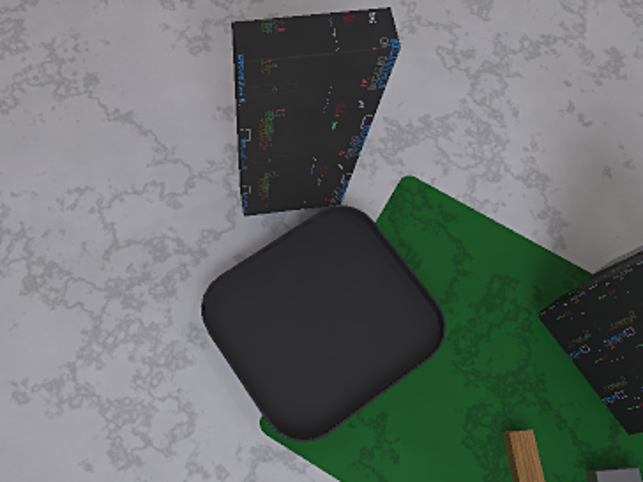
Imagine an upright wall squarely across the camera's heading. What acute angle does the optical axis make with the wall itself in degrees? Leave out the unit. 21
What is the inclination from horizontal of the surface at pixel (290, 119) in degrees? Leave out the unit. 90
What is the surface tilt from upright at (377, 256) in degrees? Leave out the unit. 89
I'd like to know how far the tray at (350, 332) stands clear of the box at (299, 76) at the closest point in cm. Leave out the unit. 0.7
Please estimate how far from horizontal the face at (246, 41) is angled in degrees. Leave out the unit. 1
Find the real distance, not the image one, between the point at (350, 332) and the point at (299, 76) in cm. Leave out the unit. 27.4
